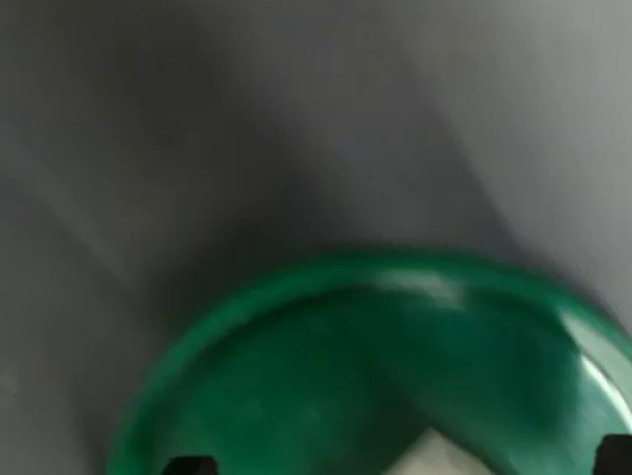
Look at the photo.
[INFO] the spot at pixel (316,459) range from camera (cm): 13.4
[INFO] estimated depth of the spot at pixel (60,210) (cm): 12.5
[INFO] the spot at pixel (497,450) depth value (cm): 13.1
